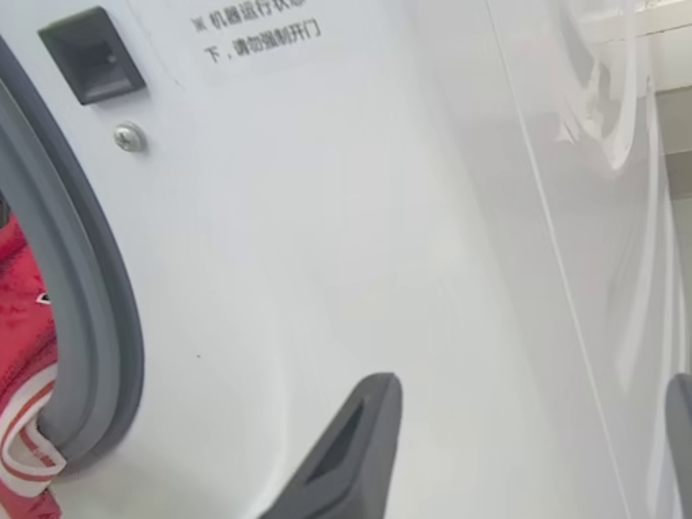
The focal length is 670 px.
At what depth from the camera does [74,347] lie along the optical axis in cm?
25.8

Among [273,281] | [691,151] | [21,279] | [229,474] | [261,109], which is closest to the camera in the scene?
[261,109]

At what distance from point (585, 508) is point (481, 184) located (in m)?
0.113

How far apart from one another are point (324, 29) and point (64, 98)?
93 mm

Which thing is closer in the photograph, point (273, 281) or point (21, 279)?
point (273, 281)

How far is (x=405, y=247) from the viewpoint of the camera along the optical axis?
153mm

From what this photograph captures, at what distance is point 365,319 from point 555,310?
5.4cm

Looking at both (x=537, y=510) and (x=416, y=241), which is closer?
(x=416, y=241)

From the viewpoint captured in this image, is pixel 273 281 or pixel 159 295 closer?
pixel 273 281

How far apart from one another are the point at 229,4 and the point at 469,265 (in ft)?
0.234

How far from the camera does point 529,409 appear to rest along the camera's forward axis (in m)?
0.168

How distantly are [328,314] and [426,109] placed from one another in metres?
0.064

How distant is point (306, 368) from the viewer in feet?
0.630

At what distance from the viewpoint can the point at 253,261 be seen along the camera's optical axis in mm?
182

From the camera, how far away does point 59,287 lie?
24.1cm

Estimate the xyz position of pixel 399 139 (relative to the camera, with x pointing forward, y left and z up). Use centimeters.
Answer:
(13.8, -1.1, 2.4)

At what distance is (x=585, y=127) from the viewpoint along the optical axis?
0.775 feet

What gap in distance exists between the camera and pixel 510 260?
6.20 inches

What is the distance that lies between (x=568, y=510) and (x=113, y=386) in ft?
0.557

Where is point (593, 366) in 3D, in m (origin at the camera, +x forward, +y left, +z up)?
(0.211, -0.082, -0.036)

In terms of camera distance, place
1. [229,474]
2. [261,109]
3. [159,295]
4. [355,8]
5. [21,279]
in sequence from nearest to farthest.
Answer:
1. [355,8]
2. [261,109]
3. [159,295]
4. [229,474]
5. [21,279]

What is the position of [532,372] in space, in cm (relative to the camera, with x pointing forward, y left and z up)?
(16.4, -4.7, -2.9)

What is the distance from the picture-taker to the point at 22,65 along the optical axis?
7.84 inches
